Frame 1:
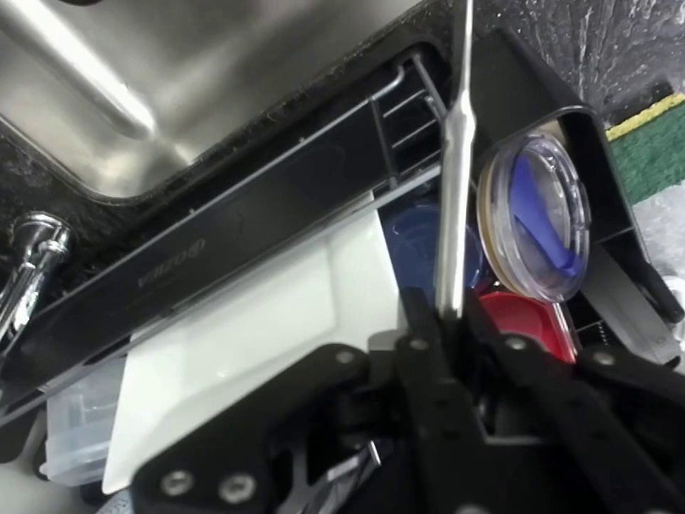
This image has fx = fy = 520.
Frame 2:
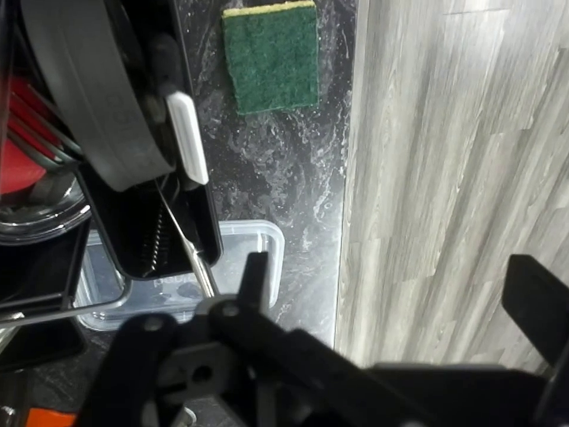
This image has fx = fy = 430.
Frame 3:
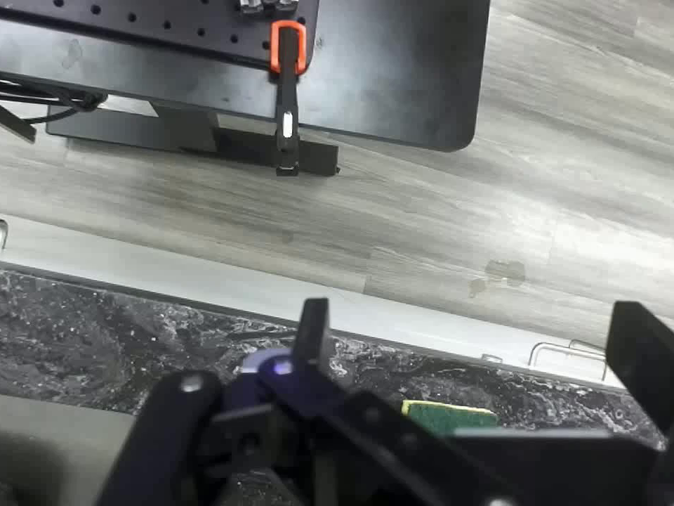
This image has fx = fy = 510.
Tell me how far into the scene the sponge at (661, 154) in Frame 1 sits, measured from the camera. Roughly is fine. About 434 mm from the camera.
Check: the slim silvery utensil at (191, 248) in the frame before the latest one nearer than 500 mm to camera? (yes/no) Yes.
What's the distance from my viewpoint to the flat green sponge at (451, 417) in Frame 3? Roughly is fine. 422 mm from the camera.
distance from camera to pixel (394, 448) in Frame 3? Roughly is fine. 83 mm from the camera.
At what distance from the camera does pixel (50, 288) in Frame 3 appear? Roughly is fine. Depth: 383 mm.
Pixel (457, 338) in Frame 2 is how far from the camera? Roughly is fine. Looks like 2653 mm.
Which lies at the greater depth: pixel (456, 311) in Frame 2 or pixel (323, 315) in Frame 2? Pixel (456, 311) in Frame 2 is further.
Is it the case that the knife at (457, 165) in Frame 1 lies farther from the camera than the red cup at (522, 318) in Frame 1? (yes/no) No.
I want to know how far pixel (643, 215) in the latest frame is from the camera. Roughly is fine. Estimated at 1461 mm.
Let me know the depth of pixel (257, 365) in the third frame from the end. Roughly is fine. The camera is 274 mm from pixel (257, 365) in the third frame from the end.
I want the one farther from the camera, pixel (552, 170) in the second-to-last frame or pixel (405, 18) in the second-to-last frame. Pixel (552, 170) in the second-to-last frame sits farther back.
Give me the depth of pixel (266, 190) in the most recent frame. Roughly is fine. About 1269 mm from the camera.
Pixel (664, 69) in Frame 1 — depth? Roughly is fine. Depth: 396 mm.
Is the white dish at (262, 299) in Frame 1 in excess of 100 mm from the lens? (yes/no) Yes.
